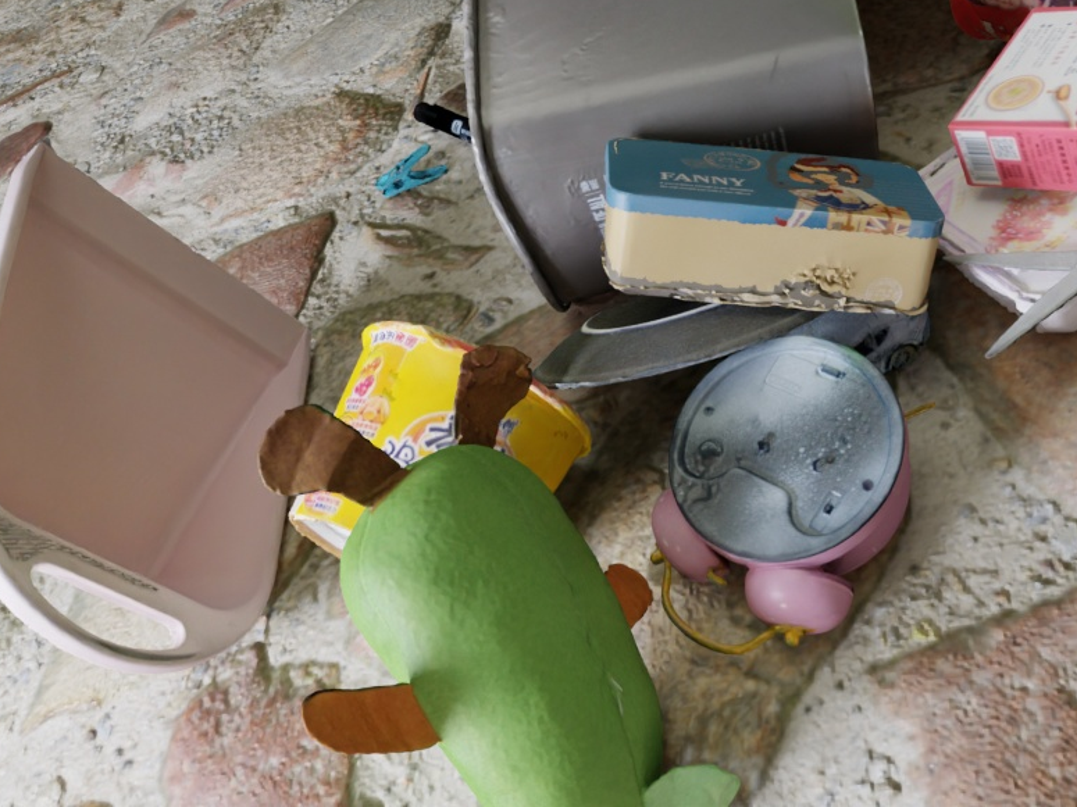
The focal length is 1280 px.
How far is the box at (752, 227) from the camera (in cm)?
65.3
